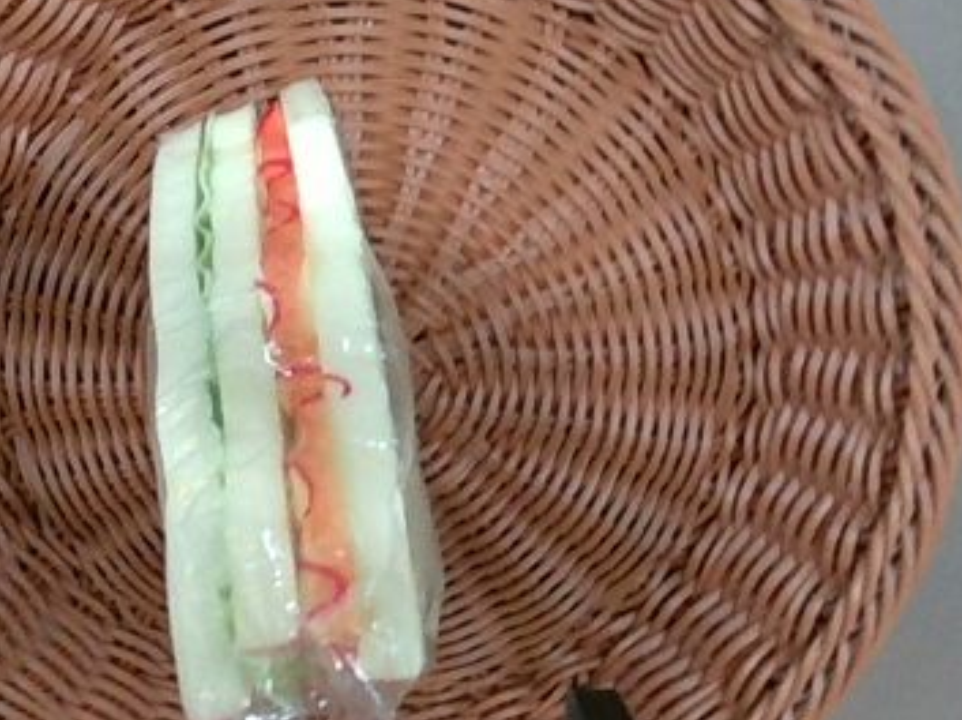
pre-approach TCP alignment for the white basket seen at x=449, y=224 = White basket not found
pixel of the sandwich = x=282, y=424
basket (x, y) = x=690, y=246
